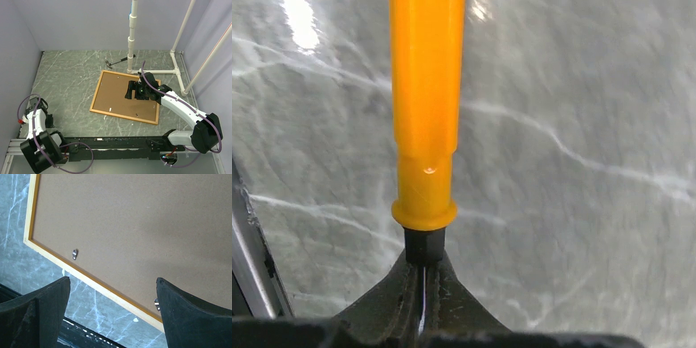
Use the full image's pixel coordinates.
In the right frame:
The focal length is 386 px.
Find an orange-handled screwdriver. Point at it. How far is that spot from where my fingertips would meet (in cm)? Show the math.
Where the fingertips would meet: pixel (428, 254), depth: about 14.9 cm
Orange-handled screwdriver: pixel (426, 108), depth: about 9.5 cm
Ahead = object depth - fingertip depth = 9.5 - 14.9 = -5.4 cm
Right of the fingertips: about 0.2 cm
Down from the fingertips: about -4.2 cm
Straight-line distance = sqrt(ahead^2 + right^2 + down^2) = sqrt((-5.4)^2 + 0.2^2 + (-4.2)^2) = 6.8 cm
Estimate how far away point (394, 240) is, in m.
0.166
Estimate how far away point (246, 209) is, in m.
0.158
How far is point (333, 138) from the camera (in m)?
0.142
